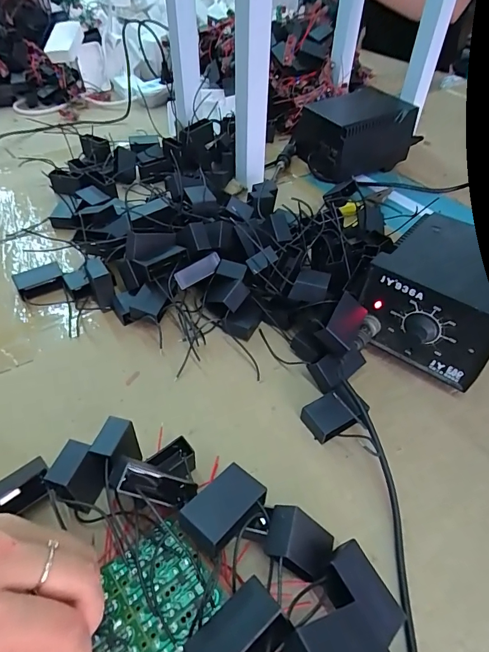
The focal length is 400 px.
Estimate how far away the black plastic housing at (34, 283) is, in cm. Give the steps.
Endpoints: (16, 288), (62, 272)
Actual size ≈ 5.3 cm
Size in the image = √((62 − 16)² + (288 − 272)²) = 49 px
Distance = focal length × actual size ÷ size in the image = 400 × 5.3 ÷ 49 = 43.3 cm
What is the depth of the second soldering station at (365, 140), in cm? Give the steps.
Endpoints: (296, 149), (417, 118)
Actual size ≈ 19.9 cm
Size in the image = √((417 − 296)² + (149 − 118)²) = 125 px
Distance = focal length × actual size ÷ size in the image = 400 × 19.9 ÷ 125 = 63.7 cm
